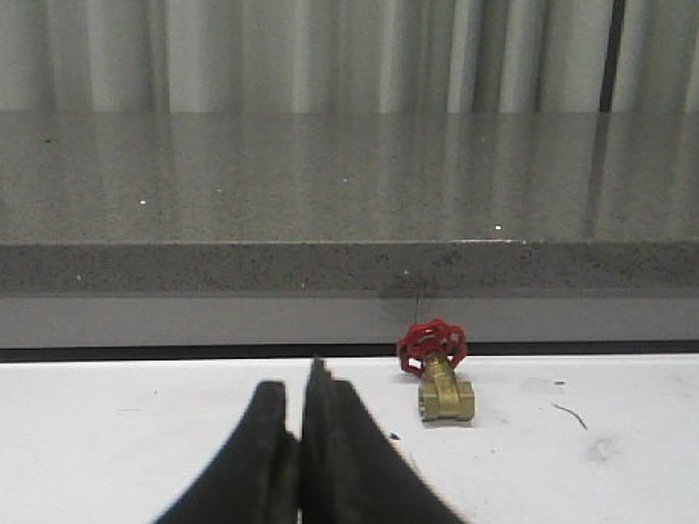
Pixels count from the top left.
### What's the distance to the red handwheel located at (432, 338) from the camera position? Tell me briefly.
Roughly 0.535 m.

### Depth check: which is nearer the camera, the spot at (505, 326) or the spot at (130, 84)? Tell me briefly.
Should be the spot at (505, 326).

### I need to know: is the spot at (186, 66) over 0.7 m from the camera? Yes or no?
yes

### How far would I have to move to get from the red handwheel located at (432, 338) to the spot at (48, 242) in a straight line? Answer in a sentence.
That's roughly 0.288 m.

